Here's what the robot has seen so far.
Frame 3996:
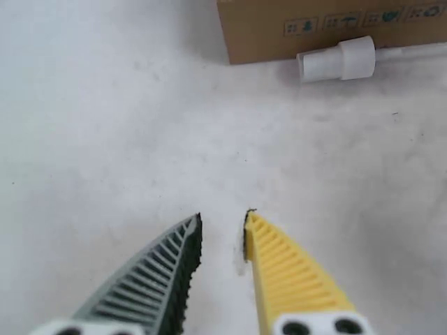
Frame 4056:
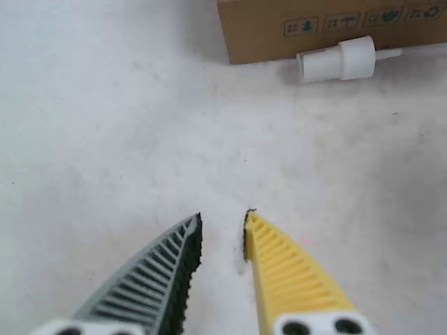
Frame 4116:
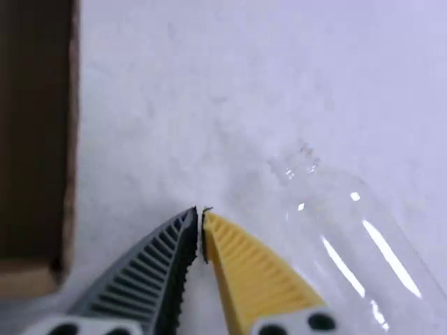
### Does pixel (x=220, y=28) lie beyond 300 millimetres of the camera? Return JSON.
{"value": false}

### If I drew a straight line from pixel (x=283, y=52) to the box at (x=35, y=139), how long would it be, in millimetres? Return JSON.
{"value_mm": 137}

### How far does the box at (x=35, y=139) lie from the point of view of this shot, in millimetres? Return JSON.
{"value_mm": 123}

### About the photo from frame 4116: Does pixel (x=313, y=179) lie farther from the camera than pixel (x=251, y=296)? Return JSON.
{"value": true}

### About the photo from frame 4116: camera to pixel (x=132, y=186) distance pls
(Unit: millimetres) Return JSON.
{"value_mm": 133}

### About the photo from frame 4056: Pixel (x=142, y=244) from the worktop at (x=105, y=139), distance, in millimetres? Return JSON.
{"value_mm": 76}

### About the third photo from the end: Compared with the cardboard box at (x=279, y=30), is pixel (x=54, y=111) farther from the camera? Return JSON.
{"value": true}

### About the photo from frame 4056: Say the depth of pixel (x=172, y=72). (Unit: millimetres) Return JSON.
{"value_mm": 222}

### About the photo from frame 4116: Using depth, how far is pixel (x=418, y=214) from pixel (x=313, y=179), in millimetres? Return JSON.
{"value_mm": 76}

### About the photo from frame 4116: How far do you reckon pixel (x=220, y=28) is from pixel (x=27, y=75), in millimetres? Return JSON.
{"value_mm": 97}

